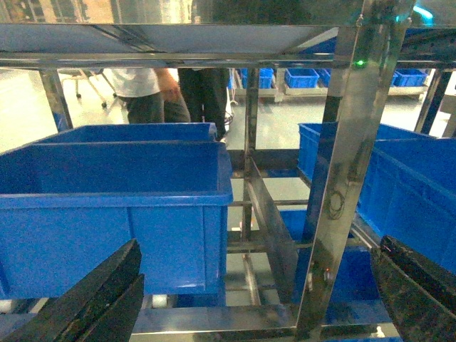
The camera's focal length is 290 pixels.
1. Along the gripper's pointing direction, how far is the fingertip plane from the big blue crate at pixel (113, 214)?
A. 231 mm B. 428 mm C. 790 mm D. 1460 mm
A
2. Where's the big blue crate at pixel (113, 214) relative to the claw, left or right?
A. right B. left
B
